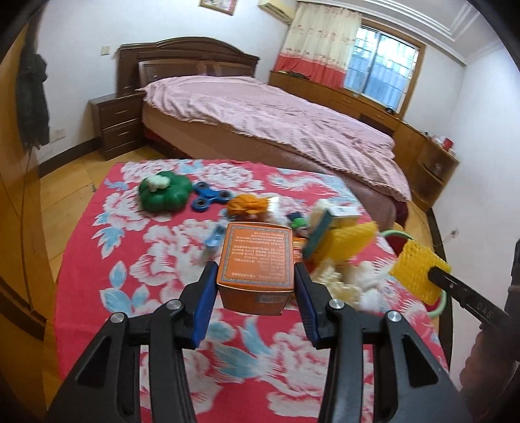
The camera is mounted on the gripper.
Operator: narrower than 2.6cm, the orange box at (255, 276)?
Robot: no
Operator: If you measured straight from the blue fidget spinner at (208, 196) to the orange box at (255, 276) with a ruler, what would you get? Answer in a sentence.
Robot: distance from the blue fidget spinner at (208, 196) to the orange box at (255, 276) is roughly 0.240m
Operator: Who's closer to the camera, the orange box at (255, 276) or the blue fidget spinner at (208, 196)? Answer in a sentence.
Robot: Out of the orange box at (255, 276) and the blue fidget spinner at (208, 196), closest to the camera is the orange box.
